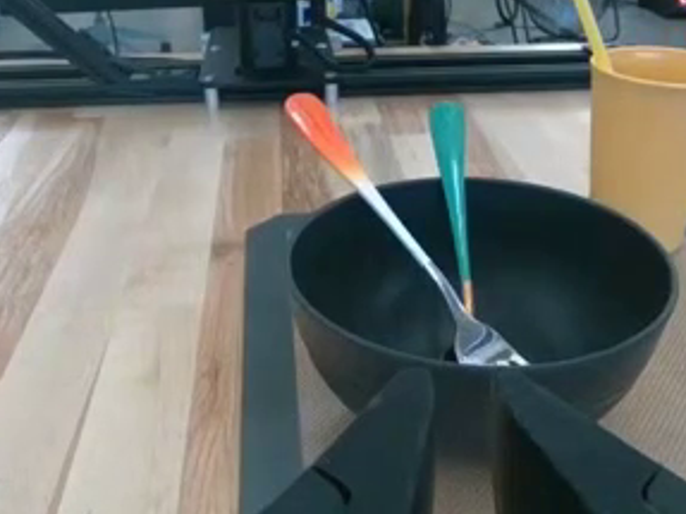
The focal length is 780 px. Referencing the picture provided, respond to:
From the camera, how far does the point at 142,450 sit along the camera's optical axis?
0.309 m

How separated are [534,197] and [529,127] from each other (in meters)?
0.312

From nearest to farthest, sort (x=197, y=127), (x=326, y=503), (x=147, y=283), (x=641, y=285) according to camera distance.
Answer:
1. (x=326, y=503)
2. (x=641, y=285)
3. (x=147, y=283)
4. (x=197, y=127)

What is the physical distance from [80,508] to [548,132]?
0.474 m

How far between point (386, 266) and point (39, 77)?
1.623 ft

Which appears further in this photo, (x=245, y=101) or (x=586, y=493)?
(x=245, y=101)

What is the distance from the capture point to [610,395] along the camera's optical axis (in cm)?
25.4

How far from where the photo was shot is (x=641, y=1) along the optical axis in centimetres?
478.8

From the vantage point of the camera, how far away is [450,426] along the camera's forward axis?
0.812 feet

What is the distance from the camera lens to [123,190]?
532mm

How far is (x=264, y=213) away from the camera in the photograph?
0.500 meters

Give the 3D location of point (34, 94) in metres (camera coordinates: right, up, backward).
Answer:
(-0.268, 0.142, -0.694)

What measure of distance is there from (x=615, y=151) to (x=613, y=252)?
0.407ft

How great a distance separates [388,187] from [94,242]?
0.204 metres

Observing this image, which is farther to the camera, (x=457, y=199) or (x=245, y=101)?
(x=245, y=101)

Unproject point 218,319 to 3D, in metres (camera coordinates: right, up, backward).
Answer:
(-0.061, -0.031, -0.391)

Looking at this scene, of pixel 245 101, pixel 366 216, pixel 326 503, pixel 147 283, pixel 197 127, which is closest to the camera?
pixel 326 503

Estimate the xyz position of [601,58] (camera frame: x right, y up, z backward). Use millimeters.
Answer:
(138, 105, -405)

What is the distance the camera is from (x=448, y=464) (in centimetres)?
29.1

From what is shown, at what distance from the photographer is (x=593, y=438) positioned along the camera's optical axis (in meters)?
0.080

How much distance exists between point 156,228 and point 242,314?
11.7 cm

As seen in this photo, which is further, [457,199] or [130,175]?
[130,175]

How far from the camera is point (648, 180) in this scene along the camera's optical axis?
409mm
